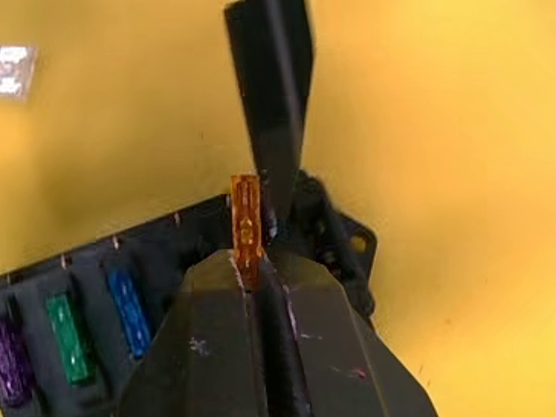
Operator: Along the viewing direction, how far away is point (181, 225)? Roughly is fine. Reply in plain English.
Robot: Looking through the camera, point (181, 225) is about 0.14 meters away.
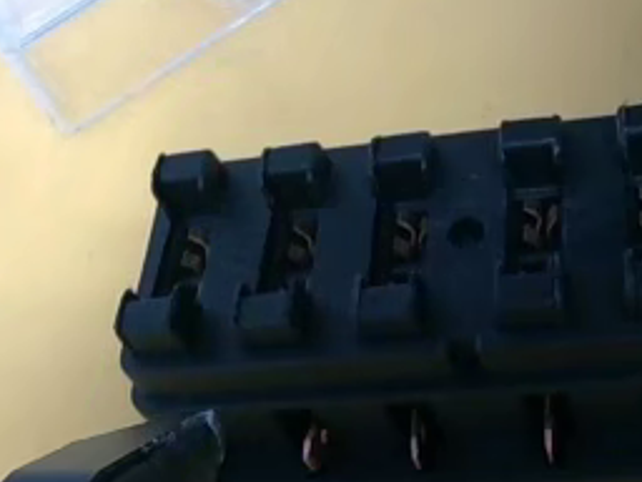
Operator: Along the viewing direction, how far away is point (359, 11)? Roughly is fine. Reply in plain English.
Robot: Looking through the camera, point (359, 11) is about 0.20 meters away.
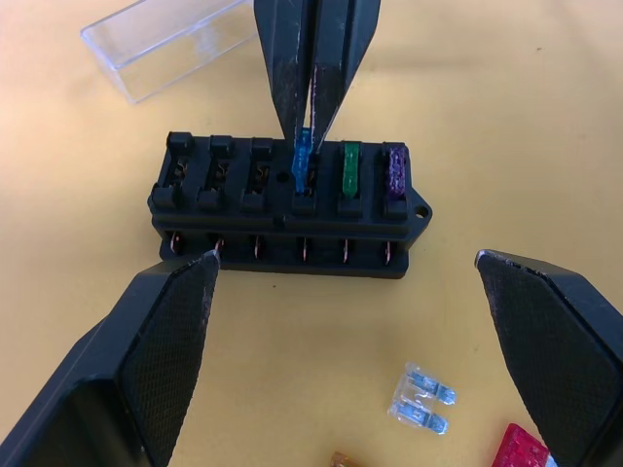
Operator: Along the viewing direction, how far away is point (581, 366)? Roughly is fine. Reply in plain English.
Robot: Looking through the camera, point (581, 366) is about 0.06 meters away.
